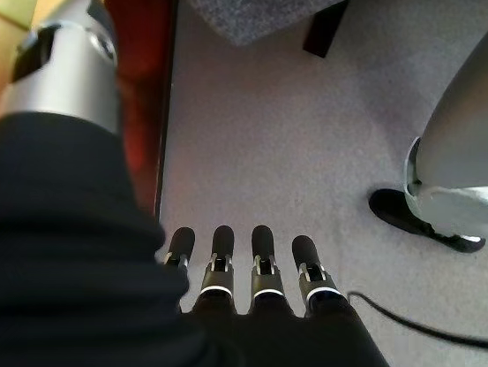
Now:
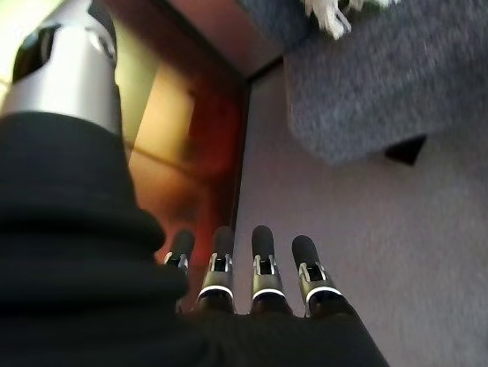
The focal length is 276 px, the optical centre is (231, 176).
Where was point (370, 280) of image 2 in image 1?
[278, 165]
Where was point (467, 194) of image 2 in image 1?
[363, 83]
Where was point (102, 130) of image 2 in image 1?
on the gripper
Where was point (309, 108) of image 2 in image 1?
out of view
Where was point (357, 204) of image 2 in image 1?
[276, 100]
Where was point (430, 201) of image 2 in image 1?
[333, 91]
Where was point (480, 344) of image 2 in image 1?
[350, 203]
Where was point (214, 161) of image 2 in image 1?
[139, 58]
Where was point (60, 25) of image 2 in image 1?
on the gripper
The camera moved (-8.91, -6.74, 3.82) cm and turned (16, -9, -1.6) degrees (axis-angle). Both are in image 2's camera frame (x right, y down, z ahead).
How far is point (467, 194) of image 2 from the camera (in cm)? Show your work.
In image 1: (363, 83)
Lens distortion: too large to triangulate
Estimated depth ≈ 63.6 cm
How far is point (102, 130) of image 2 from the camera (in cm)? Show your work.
In image 1: it moves with the camera, so can't triangulate
Estimated depth ≈ 6.2 cm
